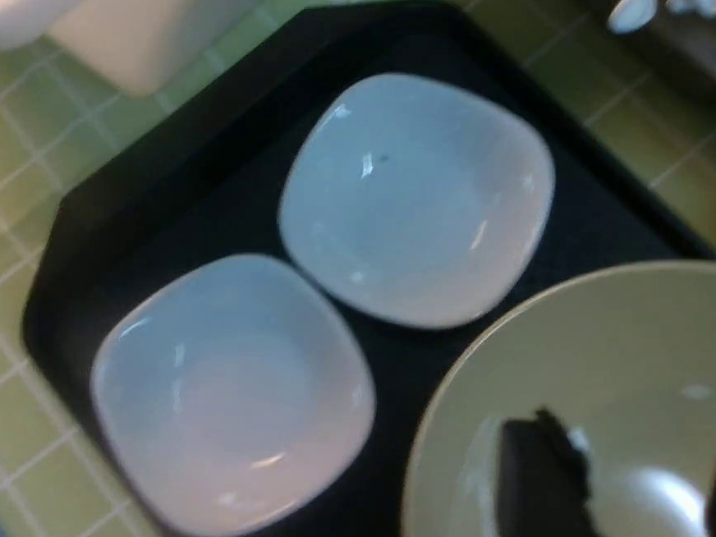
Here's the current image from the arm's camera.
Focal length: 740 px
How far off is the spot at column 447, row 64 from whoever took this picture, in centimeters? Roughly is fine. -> 42 centimeters
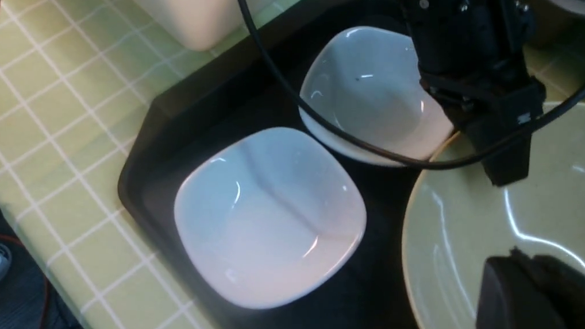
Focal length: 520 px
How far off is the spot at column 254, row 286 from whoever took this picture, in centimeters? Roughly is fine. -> 37 centimeters
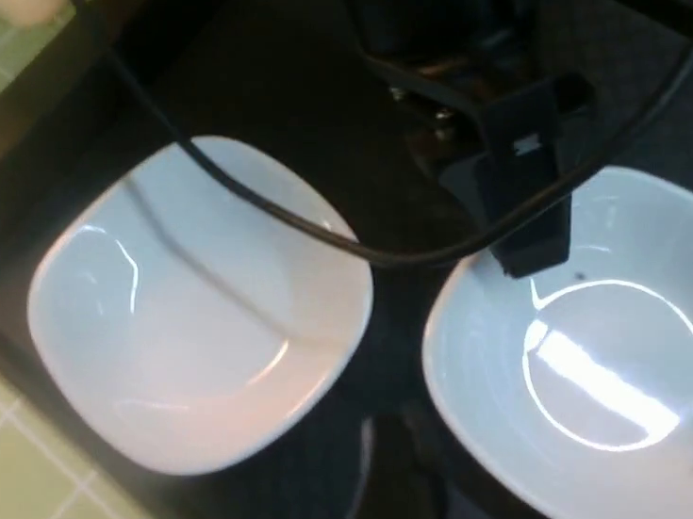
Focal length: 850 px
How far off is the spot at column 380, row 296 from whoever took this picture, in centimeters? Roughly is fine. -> 35 centimeters
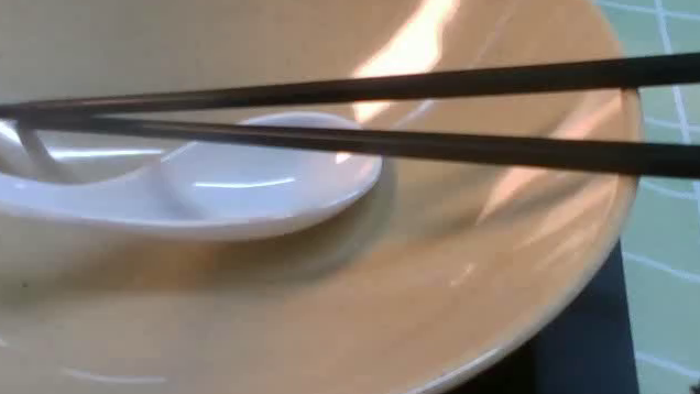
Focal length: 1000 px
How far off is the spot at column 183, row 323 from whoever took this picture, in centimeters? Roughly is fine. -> 25 centimeters
